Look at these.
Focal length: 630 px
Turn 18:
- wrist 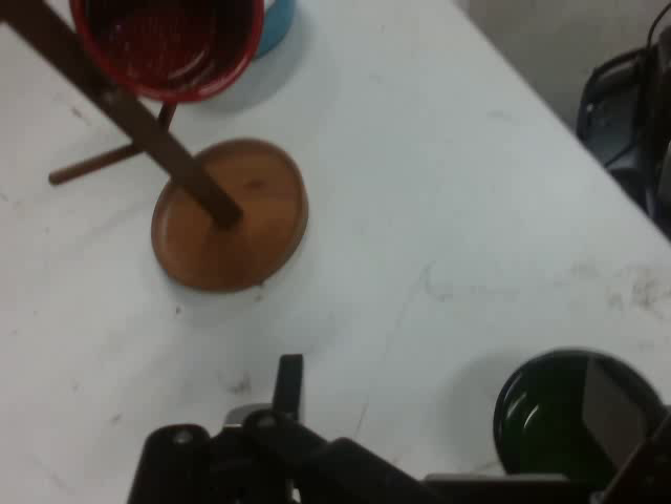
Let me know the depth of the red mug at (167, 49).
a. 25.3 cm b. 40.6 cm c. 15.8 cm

b

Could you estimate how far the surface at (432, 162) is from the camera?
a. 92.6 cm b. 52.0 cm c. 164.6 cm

b

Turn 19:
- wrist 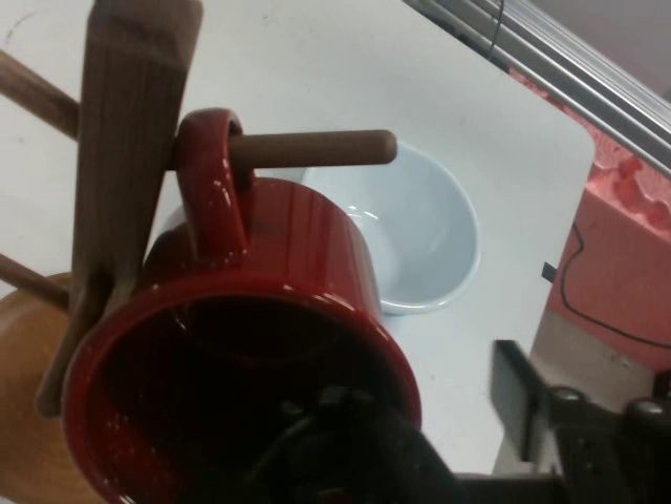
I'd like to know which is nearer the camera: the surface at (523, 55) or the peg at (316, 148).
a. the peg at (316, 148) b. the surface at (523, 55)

a

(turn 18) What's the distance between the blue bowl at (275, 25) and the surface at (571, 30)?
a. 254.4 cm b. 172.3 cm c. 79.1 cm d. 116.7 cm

c

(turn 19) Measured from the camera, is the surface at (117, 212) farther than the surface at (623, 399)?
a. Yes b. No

b

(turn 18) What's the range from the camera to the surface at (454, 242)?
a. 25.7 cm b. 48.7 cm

b

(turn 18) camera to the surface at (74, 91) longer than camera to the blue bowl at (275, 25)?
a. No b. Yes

b

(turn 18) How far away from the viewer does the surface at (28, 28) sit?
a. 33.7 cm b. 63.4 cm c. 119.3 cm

a

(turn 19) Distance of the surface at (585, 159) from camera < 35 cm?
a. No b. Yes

a

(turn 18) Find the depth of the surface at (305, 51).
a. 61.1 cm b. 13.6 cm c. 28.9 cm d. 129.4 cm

a

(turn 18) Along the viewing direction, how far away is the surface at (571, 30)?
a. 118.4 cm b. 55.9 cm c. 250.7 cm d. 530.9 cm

a

